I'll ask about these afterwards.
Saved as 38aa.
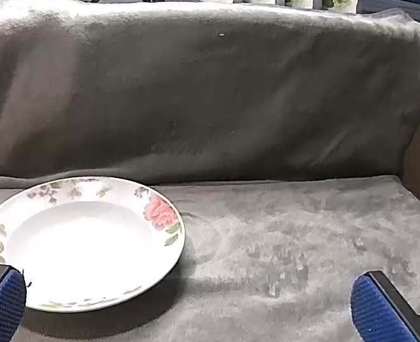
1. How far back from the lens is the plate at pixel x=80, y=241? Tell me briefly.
13.3 inches or so.
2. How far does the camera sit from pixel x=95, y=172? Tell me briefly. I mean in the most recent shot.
17.1 inches or so.
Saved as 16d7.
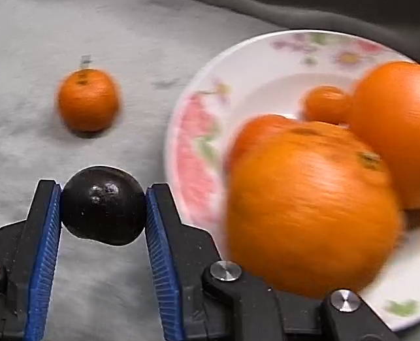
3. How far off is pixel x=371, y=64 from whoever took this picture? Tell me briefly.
Around 9.2 inches.
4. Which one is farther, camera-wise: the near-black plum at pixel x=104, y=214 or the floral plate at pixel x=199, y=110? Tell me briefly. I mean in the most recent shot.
The floral plate is further away.
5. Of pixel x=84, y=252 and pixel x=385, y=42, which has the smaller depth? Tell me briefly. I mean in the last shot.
It's pixel x=84, y=252.
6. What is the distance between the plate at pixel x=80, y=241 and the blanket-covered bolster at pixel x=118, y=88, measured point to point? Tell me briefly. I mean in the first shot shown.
Somewhere around 6.2 inches.
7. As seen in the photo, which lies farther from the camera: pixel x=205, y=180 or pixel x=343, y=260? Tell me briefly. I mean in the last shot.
Pixel x=205, y=180.
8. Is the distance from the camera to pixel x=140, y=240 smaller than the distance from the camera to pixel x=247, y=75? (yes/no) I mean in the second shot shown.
Yes
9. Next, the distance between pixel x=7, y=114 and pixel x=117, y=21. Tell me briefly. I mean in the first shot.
Looks like 6.3 inches.
